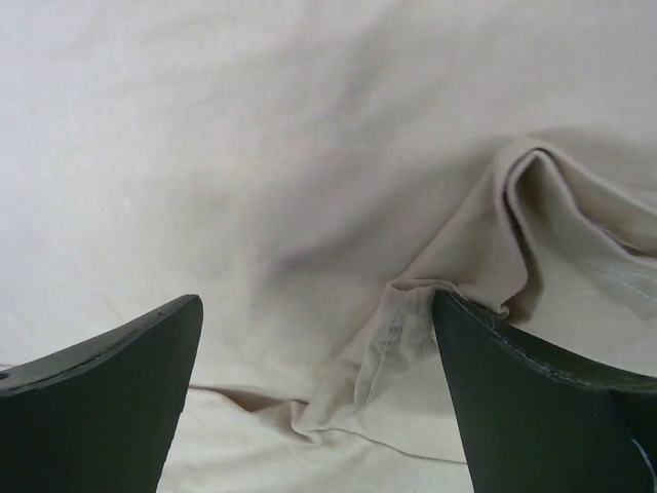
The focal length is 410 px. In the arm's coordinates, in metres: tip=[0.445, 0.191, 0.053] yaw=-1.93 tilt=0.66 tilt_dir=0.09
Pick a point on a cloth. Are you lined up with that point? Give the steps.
Cloth: pixel (272, 159)
Spot straight below the gripper: (333, 282)
Error right in the picture ~ -0.023 m
Error up in the picture ~ 0.049 m
Picture right, in the arm's axes = (cos(yaw), sin(yaw)) = (cos(-1.93), sin(-1.93)) = (-0.352, -0.936)
Picture up, in the arm's axes = (-sin(yaw), cos(yaw)) = (0.936, -0.352)
Move = error right * picture right + error up * picture up = -0.023 * (-0.352, -0.936) + 0.049 * (0.936, -0.352) = (0.054, 0.004) m
Goal = tip + move = (0.445, 0.191) + (0.054, 0.004) = (0.499, 0.195) m
Length of the move = sqrt(0.054**2 + 0.004**2) = 0.054 m
Lined up (within 0.02 m)? 0.054 >= 0.02, so no
